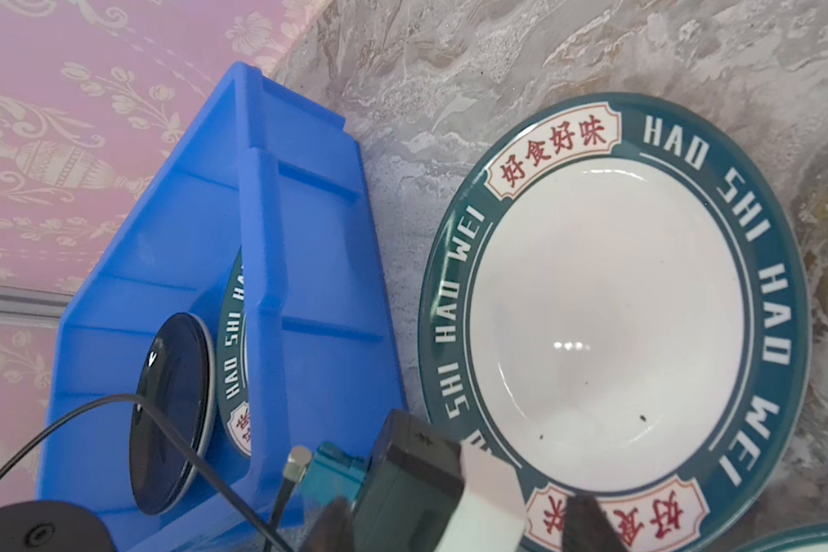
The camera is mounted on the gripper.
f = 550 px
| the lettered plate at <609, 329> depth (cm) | 24 |
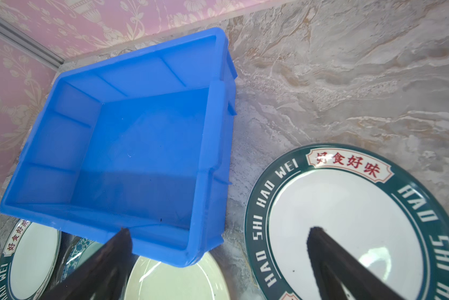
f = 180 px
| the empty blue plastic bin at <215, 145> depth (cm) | 17 |
